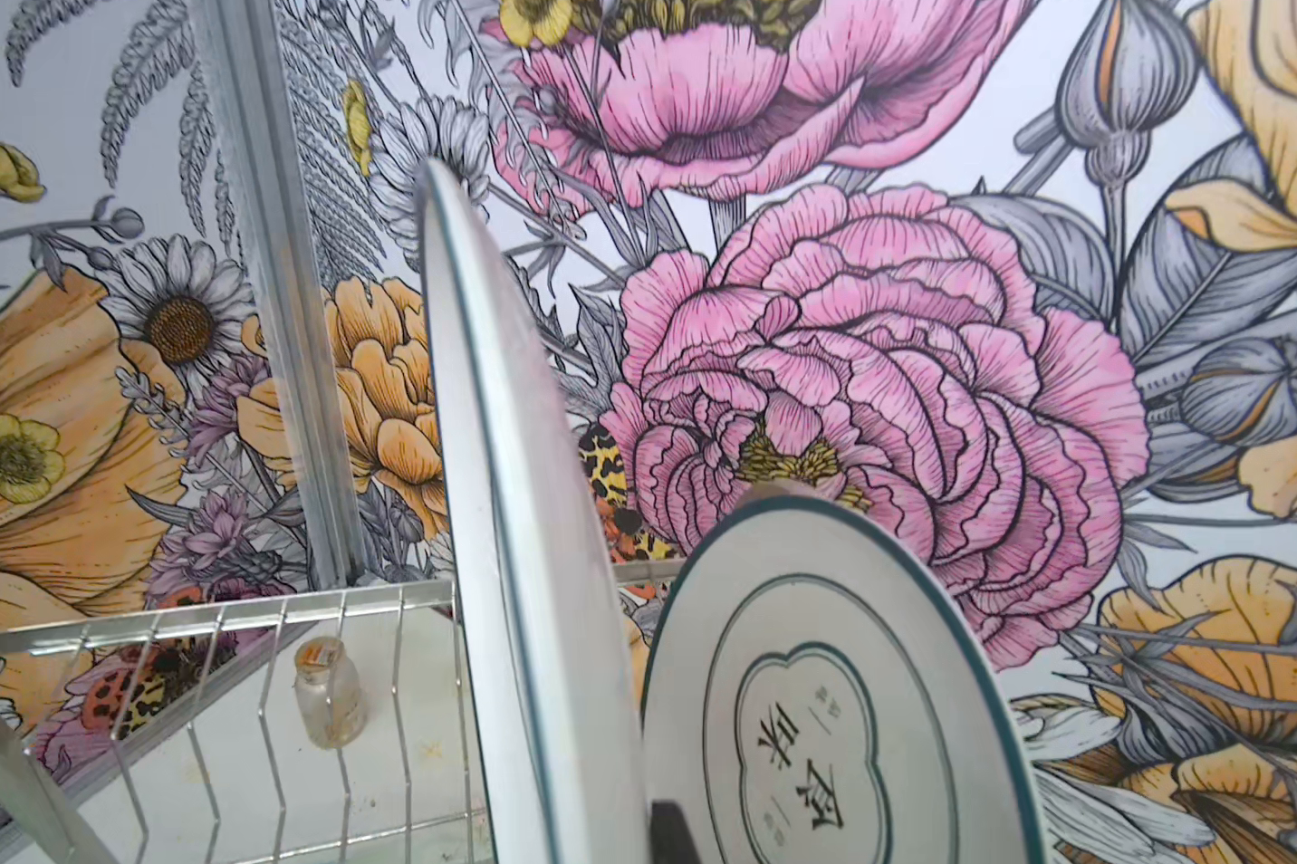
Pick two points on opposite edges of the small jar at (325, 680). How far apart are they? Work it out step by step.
Real size ~ 9.5 cm
Edges: (315, 638), (341, 745)
Apparent size = sqrt((341 - 315)**2 + (745 - 638)**2) = 110 px
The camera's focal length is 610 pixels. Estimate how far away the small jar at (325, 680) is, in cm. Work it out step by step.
Depth = focal length * real size / apparent size = 610 * 9.5 / 110 = 52.7 cm
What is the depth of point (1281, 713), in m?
0.33
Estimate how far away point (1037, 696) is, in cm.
39.8
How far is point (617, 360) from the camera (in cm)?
44.2
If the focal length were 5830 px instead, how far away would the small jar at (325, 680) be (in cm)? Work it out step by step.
Depth = focal length * real size / apparent size = 5830 * 9.5 / 110 = 503.5 cm
